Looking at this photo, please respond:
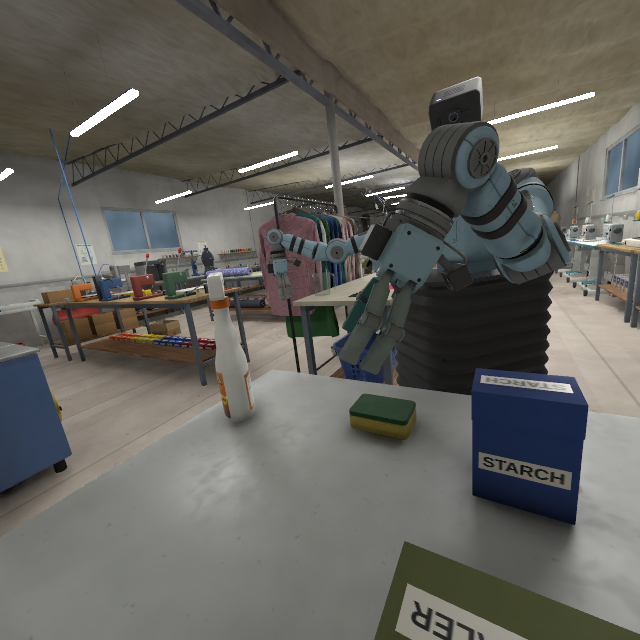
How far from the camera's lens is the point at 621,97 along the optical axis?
458.7cm

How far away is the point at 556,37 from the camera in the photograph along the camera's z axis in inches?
118.64

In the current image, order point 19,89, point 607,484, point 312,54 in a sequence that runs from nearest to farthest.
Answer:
point 607,484, point 312,54, point 19,89

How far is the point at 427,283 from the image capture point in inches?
30.66

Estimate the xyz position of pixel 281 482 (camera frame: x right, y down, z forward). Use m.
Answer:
(-0.050, 0.213, 0.390)

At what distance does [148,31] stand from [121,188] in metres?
5.246

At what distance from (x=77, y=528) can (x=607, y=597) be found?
52.9 cm

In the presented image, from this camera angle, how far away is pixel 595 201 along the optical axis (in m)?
6.799

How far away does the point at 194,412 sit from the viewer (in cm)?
238.0

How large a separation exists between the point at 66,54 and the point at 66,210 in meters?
4.152

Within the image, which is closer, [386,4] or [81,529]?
[81,529]

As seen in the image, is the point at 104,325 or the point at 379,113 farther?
the point at 104,325

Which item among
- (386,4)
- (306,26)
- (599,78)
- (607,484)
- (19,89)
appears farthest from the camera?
(599,78)

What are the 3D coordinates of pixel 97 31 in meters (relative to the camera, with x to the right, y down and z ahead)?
(-1.894, -2.456, 2.535)

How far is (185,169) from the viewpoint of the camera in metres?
6.989

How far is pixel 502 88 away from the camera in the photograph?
4023mm

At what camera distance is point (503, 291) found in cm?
78.8

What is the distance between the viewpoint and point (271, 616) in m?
0.246

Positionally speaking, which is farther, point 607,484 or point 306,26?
point 306,26

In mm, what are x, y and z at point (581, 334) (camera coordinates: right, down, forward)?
(2675, 148, 3046)

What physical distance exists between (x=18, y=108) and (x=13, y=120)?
0.505 meters

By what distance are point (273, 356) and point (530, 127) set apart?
646.7 cm

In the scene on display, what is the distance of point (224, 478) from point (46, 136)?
665.7cm
